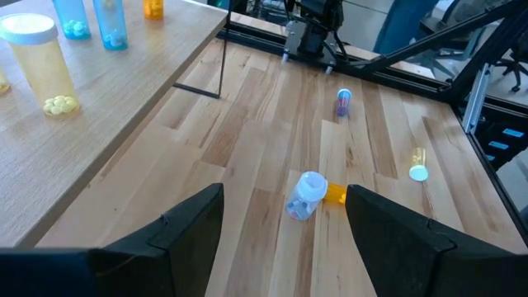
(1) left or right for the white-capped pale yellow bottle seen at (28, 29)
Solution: Left.
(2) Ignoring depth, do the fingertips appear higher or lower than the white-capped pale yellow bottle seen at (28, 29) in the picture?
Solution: Lower.
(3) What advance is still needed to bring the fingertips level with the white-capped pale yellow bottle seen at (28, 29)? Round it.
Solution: 7 centimeters.
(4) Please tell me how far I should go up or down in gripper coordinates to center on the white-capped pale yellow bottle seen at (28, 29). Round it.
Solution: Up: 7 centimeters.
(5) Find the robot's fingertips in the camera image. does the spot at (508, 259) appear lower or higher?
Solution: Lower.
